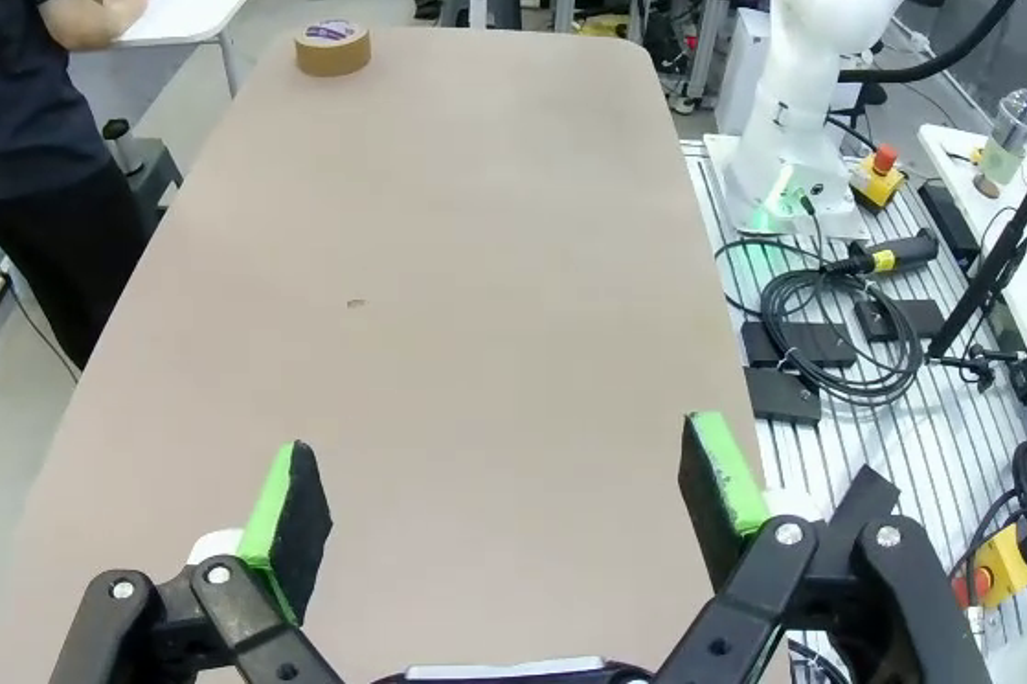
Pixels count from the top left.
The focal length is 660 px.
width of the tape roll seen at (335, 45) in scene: 4.1 in
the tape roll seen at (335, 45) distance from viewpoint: 34.8 in
